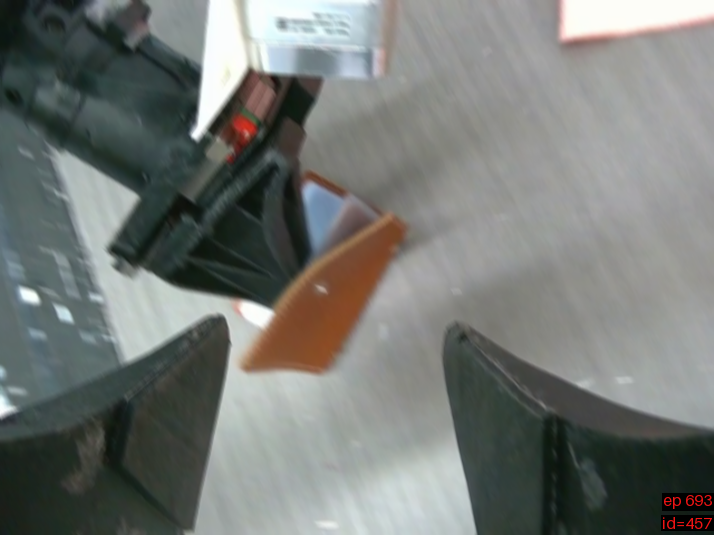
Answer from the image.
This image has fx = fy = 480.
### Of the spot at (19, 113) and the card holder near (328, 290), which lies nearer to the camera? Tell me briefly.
Should be the spot at (19, 113).

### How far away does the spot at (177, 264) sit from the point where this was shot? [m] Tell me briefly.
About 0.209 metres.

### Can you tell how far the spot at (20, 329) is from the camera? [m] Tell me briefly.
I'd say 0.345 metres.

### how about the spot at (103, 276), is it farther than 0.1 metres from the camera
Yes.

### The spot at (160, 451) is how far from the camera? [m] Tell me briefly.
Roughly 0.096 metres.

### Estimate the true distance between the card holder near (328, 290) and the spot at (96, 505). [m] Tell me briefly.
Close to 0.171 metres.

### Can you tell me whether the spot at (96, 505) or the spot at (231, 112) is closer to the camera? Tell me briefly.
Pretty sure it's the spot at (96, 505).

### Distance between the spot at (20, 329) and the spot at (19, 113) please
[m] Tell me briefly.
Roughly 0.245 metres.

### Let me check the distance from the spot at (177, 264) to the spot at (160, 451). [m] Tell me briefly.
My estimate is 0.126 metres.

